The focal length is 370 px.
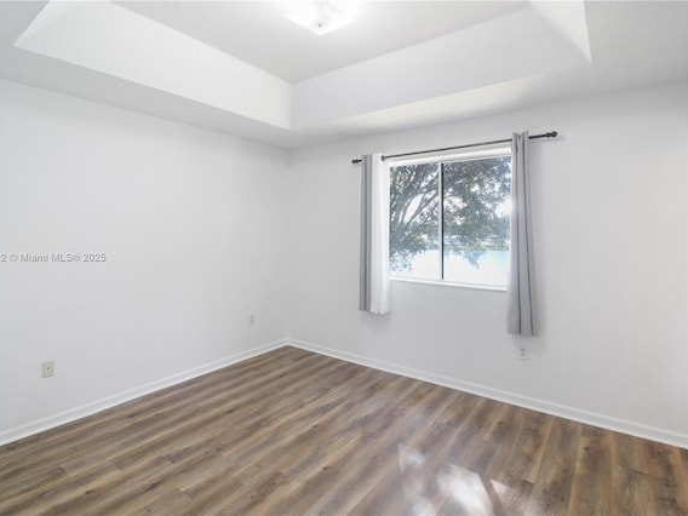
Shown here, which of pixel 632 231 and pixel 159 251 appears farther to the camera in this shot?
pixel 159 251

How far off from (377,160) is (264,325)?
2.21 m

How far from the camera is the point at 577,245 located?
9.16ft

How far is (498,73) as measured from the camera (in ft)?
8.16

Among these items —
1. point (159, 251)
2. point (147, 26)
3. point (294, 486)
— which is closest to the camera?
point (294, 486)

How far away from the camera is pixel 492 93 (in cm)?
268

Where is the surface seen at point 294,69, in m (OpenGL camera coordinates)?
(-0.42, 1.61, -3.18)

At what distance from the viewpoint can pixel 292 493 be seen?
6.43 ft

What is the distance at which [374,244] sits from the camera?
368 cm

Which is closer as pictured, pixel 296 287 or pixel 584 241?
pixel 584 241

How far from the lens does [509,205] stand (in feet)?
10.3

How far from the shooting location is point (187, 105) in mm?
2893

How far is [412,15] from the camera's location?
239 cm

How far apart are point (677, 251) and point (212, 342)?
3.80m

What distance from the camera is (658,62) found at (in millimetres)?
2182

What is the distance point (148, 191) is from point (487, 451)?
3.21 meters

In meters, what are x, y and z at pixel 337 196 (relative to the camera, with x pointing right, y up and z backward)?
(-0.08, 0.67, -4.10)

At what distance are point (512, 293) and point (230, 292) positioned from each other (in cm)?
267

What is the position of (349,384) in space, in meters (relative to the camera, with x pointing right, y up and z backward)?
(0.05, -1.15, -3.40)

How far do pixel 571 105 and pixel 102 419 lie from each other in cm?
415

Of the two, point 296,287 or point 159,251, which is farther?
point 296,287

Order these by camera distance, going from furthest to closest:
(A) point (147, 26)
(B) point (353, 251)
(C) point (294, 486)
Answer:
1. (B) point (353, 251)
2. (A) point (147, 26)
3. (C) point (294, 486)

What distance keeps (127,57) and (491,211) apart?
2.94 m
